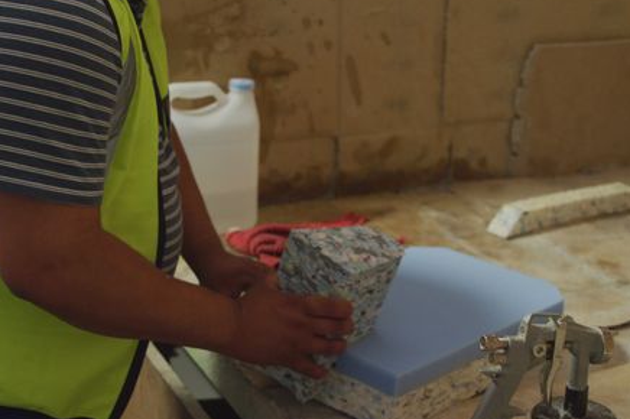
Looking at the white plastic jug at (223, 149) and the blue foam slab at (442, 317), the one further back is the white plastic jug.
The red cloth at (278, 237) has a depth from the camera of 9 feet.
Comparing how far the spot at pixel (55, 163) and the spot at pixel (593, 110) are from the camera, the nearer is the spot at pixel (55, 163).
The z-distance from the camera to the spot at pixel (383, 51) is 10 feet.
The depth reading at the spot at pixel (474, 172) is 11 feet.
